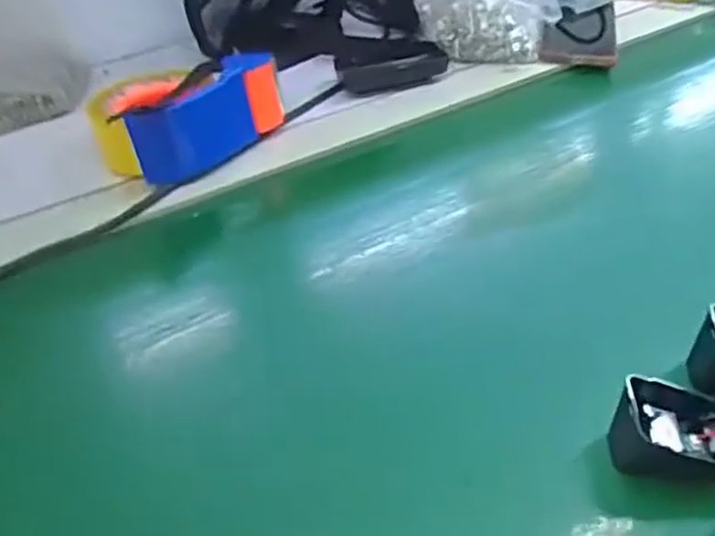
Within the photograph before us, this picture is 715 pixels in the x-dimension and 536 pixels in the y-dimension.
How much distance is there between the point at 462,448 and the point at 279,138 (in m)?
0.57

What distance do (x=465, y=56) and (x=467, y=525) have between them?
629 mm

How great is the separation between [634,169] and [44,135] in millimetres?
799

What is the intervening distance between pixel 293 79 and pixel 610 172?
555mm

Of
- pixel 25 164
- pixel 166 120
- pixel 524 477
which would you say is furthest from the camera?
pixel 524 477

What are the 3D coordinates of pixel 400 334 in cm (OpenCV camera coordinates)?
(6.2, 9.5, 99.0)

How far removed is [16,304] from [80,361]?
0.10 meters

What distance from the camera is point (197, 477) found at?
743 millimetres

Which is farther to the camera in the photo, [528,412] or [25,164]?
[528,412]

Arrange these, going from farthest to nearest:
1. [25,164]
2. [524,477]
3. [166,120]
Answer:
1. [524,477]
2. [25,164]
3. [166,120]

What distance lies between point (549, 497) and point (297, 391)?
42.7cm

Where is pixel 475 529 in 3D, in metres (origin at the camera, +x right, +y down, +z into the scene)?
(0.166, 0.365, 0.970)

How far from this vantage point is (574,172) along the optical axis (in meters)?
1.03

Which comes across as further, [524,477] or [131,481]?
[524,477]

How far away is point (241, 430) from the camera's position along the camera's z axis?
79.7 cm

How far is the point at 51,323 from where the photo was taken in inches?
23.23

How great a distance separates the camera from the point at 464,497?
0.98 m

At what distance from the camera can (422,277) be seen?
3.274 ft

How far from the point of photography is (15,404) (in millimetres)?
556

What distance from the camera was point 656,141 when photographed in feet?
3.31

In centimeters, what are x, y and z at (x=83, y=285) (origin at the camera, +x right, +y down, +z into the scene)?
(-24.4, 1.6, 61.7)

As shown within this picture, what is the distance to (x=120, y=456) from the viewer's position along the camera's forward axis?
2.181 ft

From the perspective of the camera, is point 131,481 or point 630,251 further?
point 630,251
